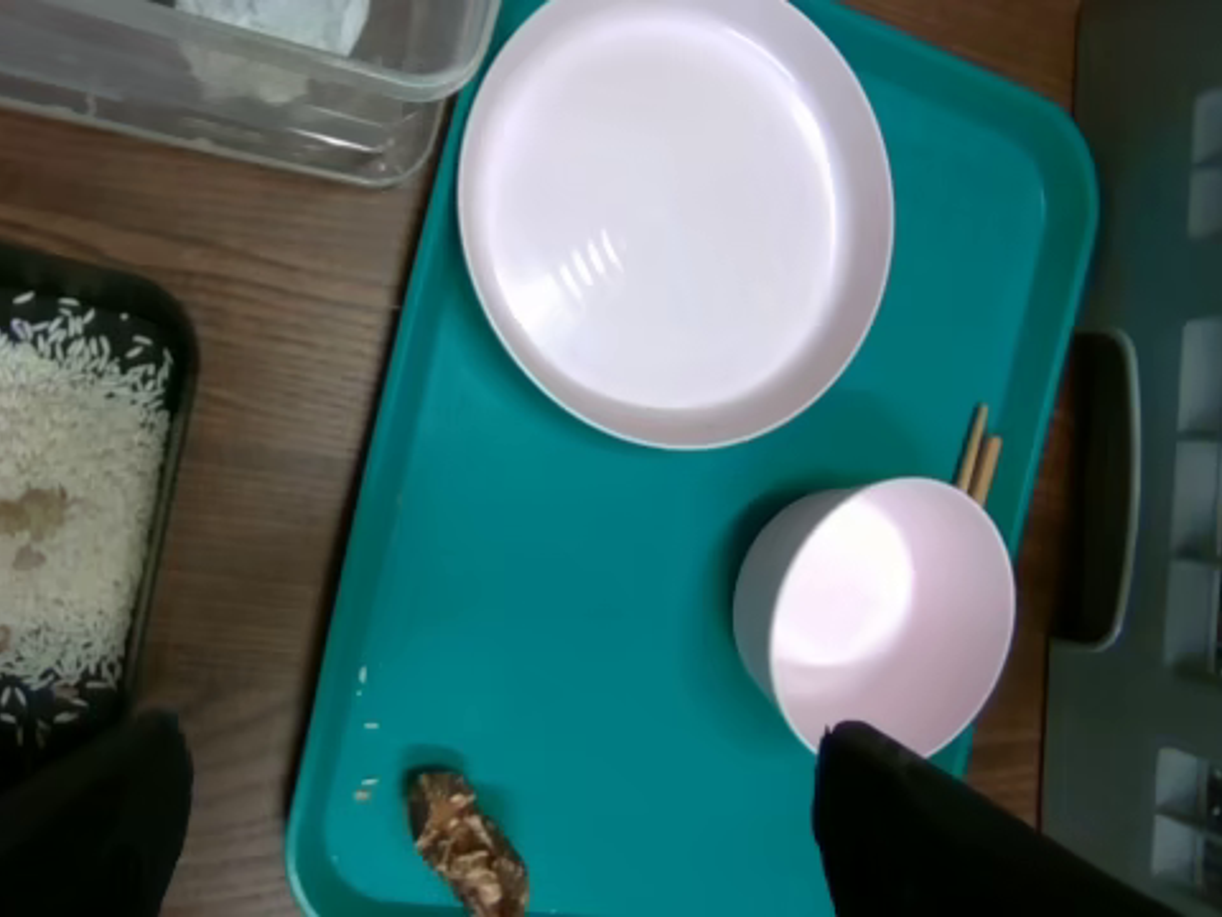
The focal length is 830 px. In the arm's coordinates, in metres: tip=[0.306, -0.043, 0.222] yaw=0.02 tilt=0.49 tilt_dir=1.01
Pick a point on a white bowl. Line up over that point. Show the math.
White bowl: at (874, 584)
Spot straight below the gripper: (336, 520)
Error right in the picture ≈ 0.237 m
Error up in the picture ≈ -0.035 m
Picture right, in the arm's axes = (cos(yaw), sin(yaw)) = (cos(0.02), sin(0.02)) = (1.000, 0.020)
Picture up, in the arm's axes = (-sin(yaw), cos(yaw)) = (-0.020, 1.000)
Move = error right * picture right + error up * picture up = 0.237 * (1.000, 0.020) + (-0.035) * (-0.020, 1.000) = (0.238, -0.030) m
Goal = tip + move = (0.306, -0.043) + (0.238, -0.030) = (0.544, -0.073) m
Distance to move = sqrt(0.238^2 + (-0.030)^2) = 0.240 m
Lined up before moving (within 0.02 m)? 0.240 >= 0.02, so no
